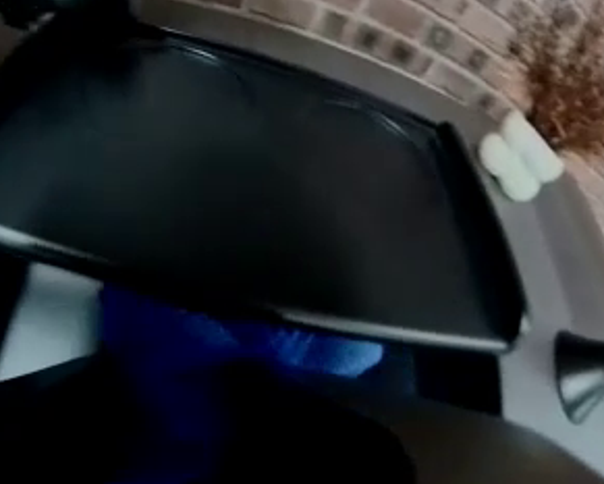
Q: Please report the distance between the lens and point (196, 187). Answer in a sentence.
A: Point (196, 187) has a depth from the camera of 0.105m.
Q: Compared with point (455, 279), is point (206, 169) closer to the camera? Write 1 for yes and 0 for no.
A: 1
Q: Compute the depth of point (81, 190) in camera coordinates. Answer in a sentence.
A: Point (81, 190) lies at roughly 0.082m from the camera.
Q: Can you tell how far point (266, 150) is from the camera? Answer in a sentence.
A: The camera depth at point (266, 150) is 0.130m.
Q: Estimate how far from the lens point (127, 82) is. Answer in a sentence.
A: In this image, the depth of point (127, 82) is roughly 0.113m.
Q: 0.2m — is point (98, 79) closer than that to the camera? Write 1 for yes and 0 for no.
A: 1
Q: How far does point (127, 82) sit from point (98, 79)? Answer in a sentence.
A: The estimated distance from point (127, 82) to point (98, 79) is 0.014m.
